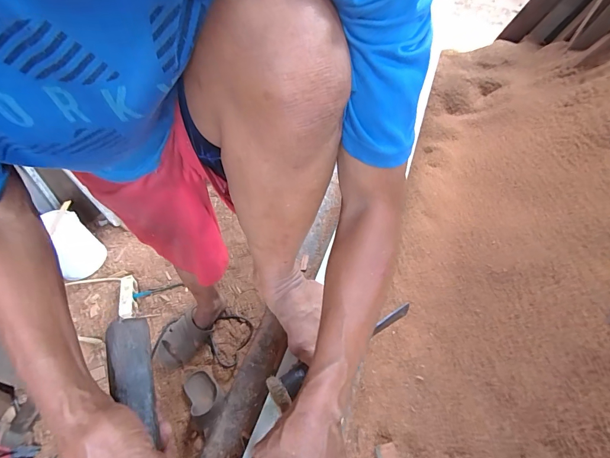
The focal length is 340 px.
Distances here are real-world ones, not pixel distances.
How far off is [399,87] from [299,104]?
0.09 meters

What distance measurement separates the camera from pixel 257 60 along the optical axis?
0.685ft

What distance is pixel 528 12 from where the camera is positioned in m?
1.65

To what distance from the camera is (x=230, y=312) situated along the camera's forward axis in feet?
3.90

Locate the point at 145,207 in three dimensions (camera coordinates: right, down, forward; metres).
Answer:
(-0.276, -0.037, 0.580)

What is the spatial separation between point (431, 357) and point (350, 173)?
0.61 meters

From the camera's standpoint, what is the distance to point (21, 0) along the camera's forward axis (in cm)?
17.5

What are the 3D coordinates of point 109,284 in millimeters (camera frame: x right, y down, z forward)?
(-692, 197, 1188)

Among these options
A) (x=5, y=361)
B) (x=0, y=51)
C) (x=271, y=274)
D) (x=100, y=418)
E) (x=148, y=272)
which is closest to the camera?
(x=0, y=51)

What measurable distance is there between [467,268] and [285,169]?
2.440 feet

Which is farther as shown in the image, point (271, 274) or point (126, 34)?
point (271, 274)

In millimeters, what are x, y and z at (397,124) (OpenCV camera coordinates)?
(77, -86, 280)

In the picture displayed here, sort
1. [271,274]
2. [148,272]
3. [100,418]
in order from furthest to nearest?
[148,272] → [271,274] → [100,418]

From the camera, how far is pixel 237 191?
33.4 cm

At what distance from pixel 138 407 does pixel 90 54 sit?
326 mm

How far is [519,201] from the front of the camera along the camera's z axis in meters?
0.95

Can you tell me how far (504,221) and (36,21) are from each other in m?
1.02

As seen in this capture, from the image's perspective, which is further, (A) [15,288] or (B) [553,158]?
(B) [553,158]

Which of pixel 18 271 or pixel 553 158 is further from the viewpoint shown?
pixel 553 158

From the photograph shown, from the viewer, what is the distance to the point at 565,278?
755mm

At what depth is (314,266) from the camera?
0.63 meters

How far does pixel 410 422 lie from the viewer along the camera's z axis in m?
0.68

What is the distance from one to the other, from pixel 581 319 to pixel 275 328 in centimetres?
61.8
